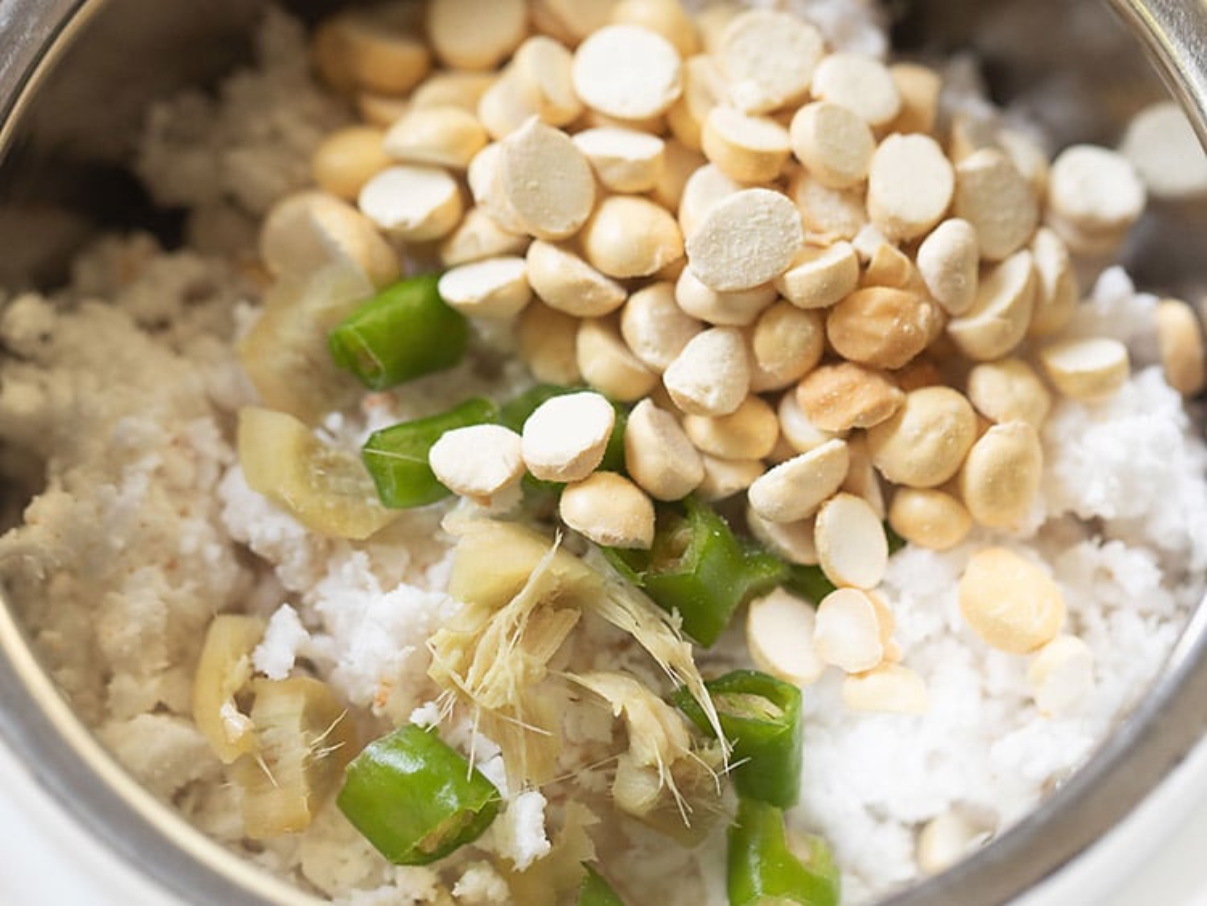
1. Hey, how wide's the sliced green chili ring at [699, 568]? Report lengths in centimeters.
0.9
